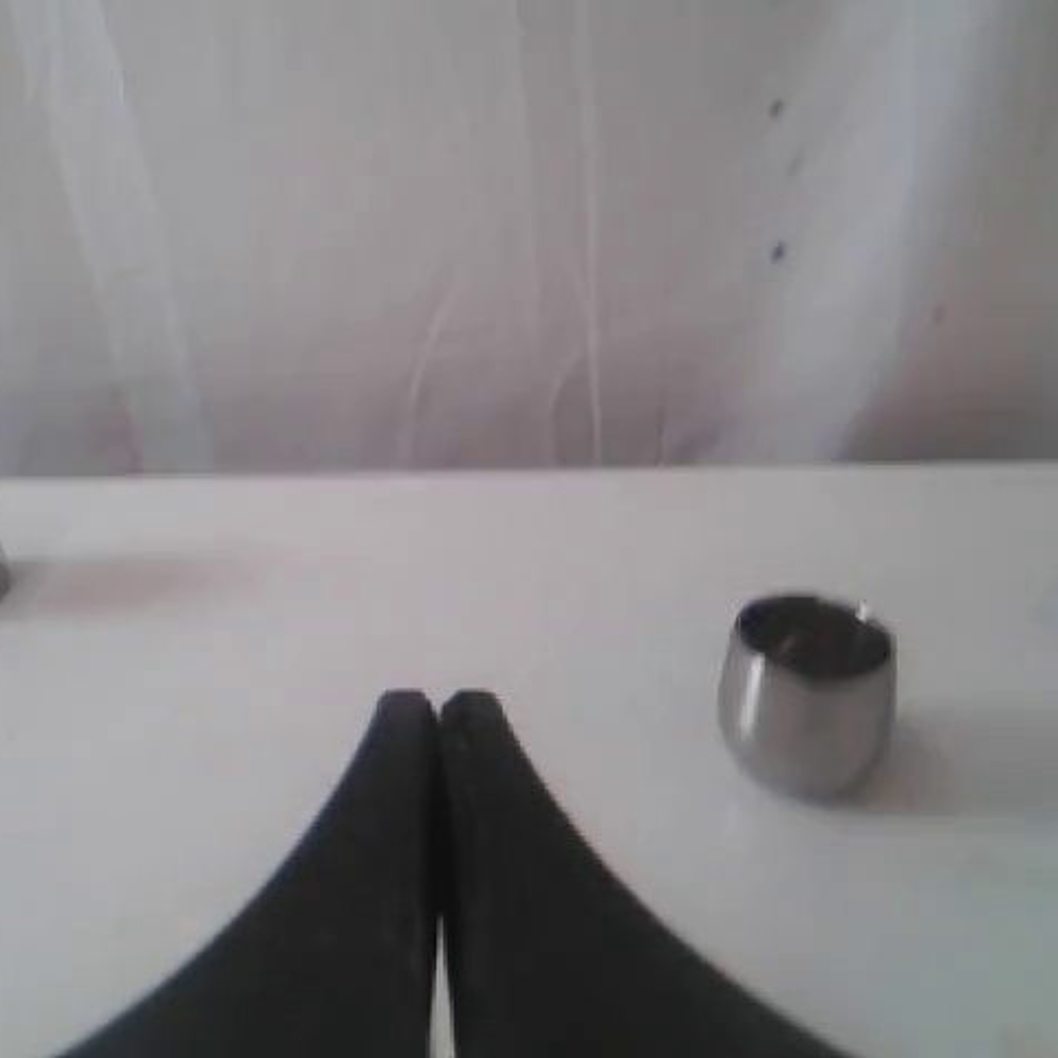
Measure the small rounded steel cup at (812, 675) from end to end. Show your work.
Actual span ≈ 9.1 cm
Opposite edges: (785, 794), (830, 598)
Span in pixels = √((830 - 785)² + (794 - 598)²) = 201 px
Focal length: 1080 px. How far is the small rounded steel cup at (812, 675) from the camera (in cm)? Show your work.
Depth = focal length × actual span / span in pixels = 1080 × 9.1 / 201 = 48.9 cm
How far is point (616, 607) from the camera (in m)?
0.652
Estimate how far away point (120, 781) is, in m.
0.531
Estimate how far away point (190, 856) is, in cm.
48.5
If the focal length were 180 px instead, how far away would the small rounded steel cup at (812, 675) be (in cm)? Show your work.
Depth = focal length × actual span / span in pixels = 180 × 9.1 / 201 = 8.1 cm
